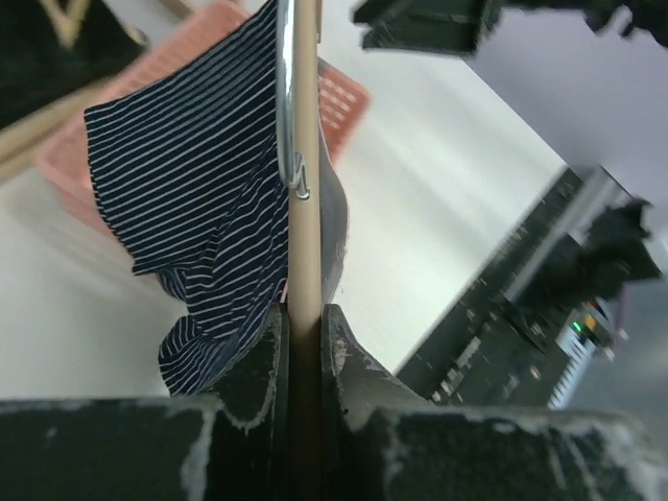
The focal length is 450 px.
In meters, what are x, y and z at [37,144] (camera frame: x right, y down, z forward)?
(-0.271, -0.097, 0.397)

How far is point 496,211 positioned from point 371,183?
197 mm

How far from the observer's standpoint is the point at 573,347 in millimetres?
585

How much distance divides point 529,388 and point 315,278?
48.8cm

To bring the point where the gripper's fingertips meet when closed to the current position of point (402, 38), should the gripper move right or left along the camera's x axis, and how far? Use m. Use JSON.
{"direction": "right", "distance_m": 0.057}

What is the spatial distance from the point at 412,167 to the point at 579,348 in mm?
317

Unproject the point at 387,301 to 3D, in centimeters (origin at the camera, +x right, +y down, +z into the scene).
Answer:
(5.9, 5.6, 50.8)

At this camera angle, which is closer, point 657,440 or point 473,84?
point 657,440

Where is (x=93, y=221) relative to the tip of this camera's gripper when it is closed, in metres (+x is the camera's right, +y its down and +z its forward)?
(-0.207, -0.045, 0.245)

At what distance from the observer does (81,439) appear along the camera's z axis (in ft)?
0.104

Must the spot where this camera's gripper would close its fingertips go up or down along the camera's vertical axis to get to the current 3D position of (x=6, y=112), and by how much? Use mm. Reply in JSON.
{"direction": "up", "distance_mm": 139}

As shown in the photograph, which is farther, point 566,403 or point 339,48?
point 339,48

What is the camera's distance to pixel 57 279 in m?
0.381

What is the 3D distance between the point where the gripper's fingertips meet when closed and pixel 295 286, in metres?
0.026

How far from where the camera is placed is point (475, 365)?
0.516 metres

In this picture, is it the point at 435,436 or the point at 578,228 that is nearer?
the point at 435,436

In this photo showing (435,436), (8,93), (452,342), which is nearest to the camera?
(435,436)

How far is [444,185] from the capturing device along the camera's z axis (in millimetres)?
621

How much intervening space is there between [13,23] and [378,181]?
1.302ft

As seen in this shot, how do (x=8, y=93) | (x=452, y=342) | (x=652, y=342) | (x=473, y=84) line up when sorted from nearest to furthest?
(x=8, y=93)
(x=452, y=342)
(x=652, y=342)
(x=473, y=84)

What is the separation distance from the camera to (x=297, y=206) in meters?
0.130

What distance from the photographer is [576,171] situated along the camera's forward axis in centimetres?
81.5

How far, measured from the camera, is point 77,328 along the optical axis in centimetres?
37.1

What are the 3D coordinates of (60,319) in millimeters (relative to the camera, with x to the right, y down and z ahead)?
(-231, 59, 368)

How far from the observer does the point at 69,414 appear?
0.108ft

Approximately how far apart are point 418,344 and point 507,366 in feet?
0.382
